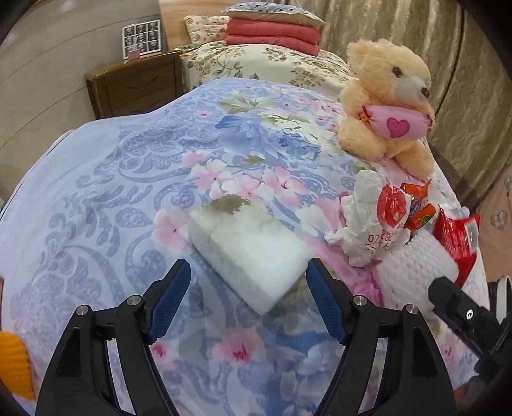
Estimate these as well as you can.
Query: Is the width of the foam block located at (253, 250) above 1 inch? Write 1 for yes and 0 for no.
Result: 1
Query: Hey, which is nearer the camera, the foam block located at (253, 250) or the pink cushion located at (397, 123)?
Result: Going with the foam block.
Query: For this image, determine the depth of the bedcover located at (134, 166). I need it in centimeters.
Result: Approximately 19.0 centimeters.
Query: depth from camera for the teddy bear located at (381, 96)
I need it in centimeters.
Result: That's 18.1 centimeters.
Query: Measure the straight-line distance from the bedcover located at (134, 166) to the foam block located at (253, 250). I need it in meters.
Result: Somewhere around 0.164 meters.
